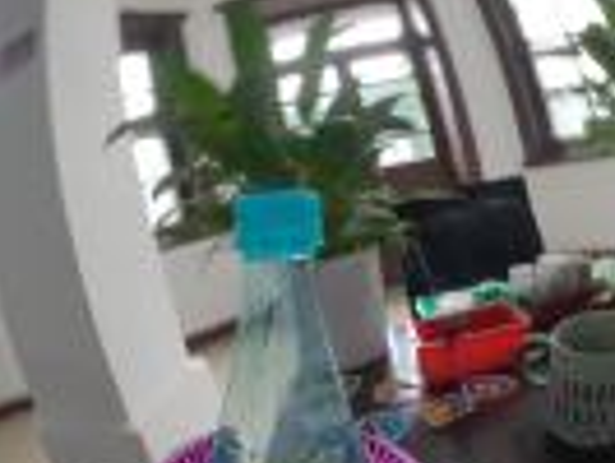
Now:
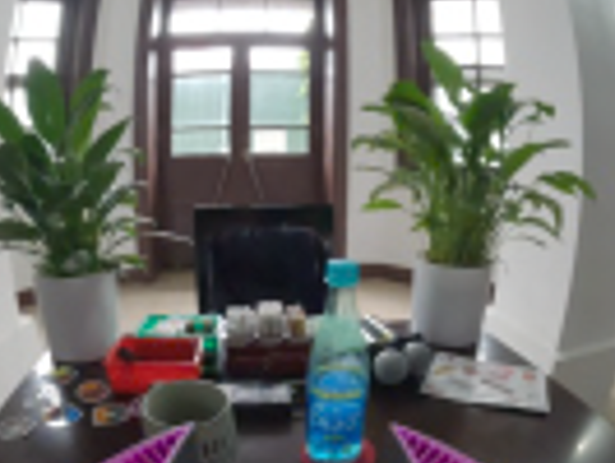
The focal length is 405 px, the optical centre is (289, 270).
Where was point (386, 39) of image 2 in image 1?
[477, 26]
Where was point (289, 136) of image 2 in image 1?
[412, 143]
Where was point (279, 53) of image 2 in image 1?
[379, 62]
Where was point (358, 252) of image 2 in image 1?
hidden
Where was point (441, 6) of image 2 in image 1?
out of view
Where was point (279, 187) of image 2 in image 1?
[415, 196]
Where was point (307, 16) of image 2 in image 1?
[394, 20]
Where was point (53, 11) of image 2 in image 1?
[140, 63]
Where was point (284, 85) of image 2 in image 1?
[394, 93]
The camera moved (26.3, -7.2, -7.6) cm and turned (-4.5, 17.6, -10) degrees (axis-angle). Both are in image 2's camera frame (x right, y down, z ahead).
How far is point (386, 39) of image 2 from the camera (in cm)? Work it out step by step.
Match in image 1: (477, 26)
Lens distortion: too large to triangulate
Depth by eye ≈ 310.5 cm
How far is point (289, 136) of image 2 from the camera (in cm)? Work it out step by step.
Match in image 1: (412, 143)
Lens distortion: too large to triangulate
Depth by eye ≈ 367.5 cm
